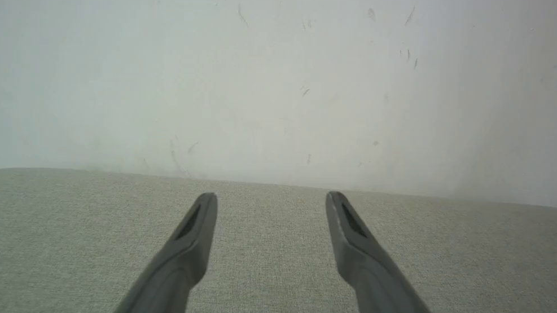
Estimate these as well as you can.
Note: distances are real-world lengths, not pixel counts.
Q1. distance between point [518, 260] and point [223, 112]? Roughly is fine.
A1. 48 centimeters

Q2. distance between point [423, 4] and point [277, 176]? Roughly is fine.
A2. 39 centimeters

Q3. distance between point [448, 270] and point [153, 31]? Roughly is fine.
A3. 52 centimeters

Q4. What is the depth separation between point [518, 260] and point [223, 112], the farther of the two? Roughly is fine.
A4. 19 centimeters

